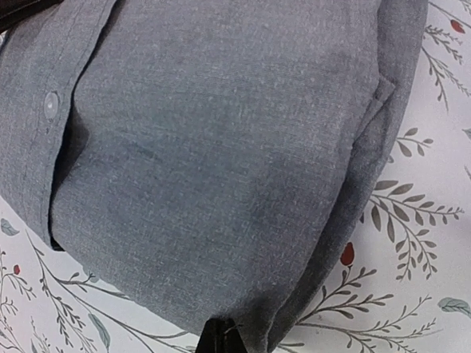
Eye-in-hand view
If the wrist turned the camera away from the button at (51, 107), would it be turning left or right? Answer: right
Where would you grab the button at (51, 107), its right or left side, to pull it out toward the nearest side edge of the image? Answer: left
